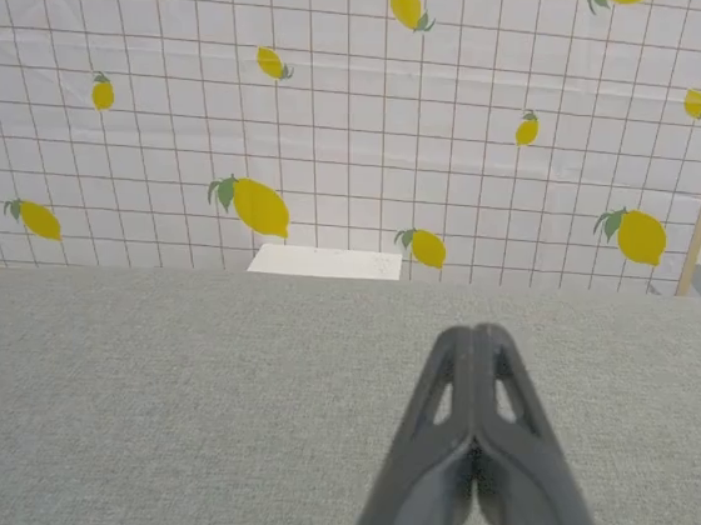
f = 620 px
distance camera point column 266, row 441
A. 52 centimetres
B. 29 centimetres

B. 29 centimetres

distance camera point column 655, row 339
A. 74 centimetres
B. 19 centimetres
C. 147 centimetres
D. 37 centimetres

D. 37 centimetres

distance camera point column 203, row 366
A. 35 centimetres
B. 19 centimetres

A. 35 centimetres

